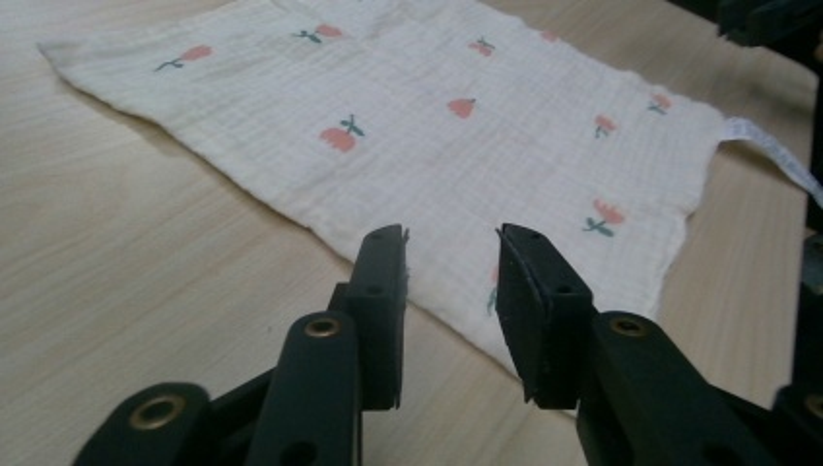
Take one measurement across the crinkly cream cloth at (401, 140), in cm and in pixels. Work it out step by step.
Real size: about 29.6 cm
Edge pixels: (153, 27), (668, 263)
Size in pixels = sqrt((668 - 153)^2 + (263 - 27)^2) = 566 px
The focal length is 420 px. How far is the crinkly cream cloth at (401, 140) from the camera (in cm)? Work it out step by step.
Distance from the camera = focal length * real size / size in pixels = 420 * 29.6 / 566 = 22.0 cm
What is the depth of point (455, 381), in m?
0.14
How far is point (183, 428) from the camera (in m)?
0.05
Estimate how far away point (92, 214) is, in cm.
15.1
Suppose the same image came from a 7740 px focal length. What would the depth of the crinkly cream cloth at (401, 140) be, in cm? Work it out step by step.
Distance from the camera = focal length * real size / size in pixels = 7740 * 29.6 / 566 = 404.8 cm
